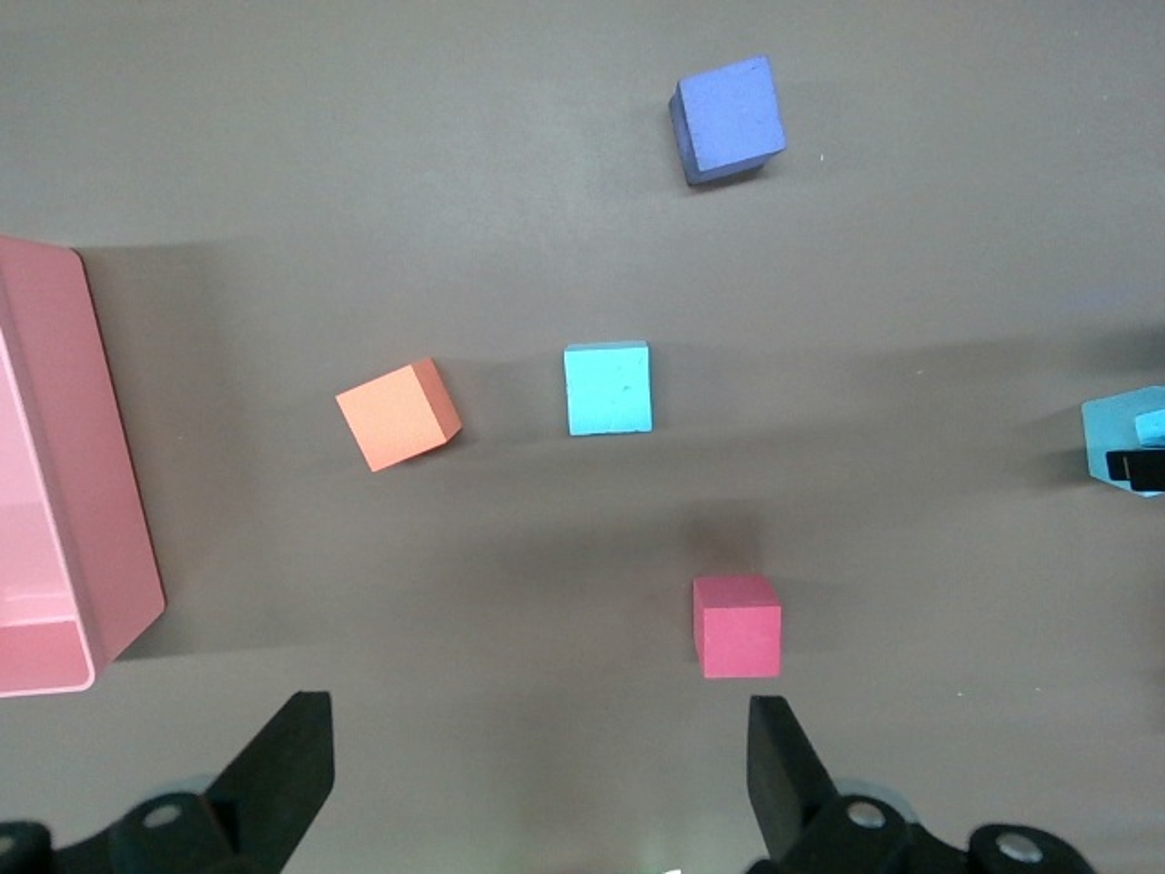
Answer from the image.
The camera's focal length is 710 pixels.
<question>The orange cube at (403, 414) — depth? No need to be exact. Reply in plain English.</question>
<answer>The scene depth at the orange cube at (403, 414) is 50 centimeters.</answer>
<question>Width across the orange cube at (403, 414), please. No need to be exact. Reply in plain English.</question>
<answer>For the orange cube at (403, 414), the width is 7 centimeters.</answer>
